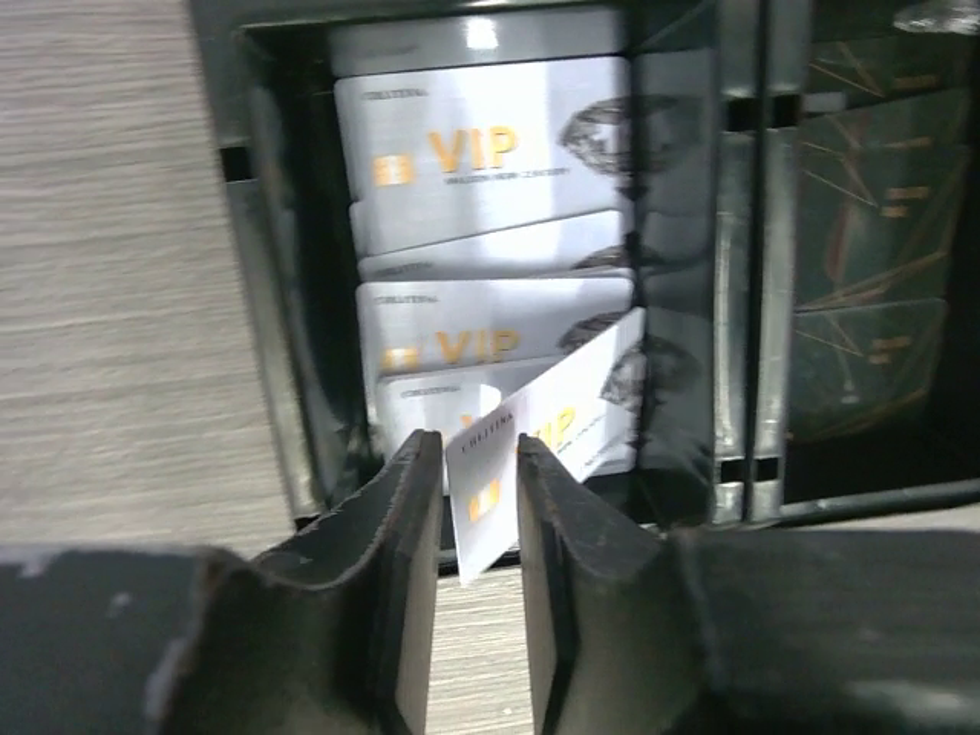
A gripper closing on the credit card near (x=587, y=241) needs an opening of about 1.4 cm.
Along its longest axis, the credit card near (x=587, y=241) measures 8.5 cm.
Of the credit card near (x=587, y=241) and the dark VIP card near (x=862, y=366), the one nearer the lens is the credit card.
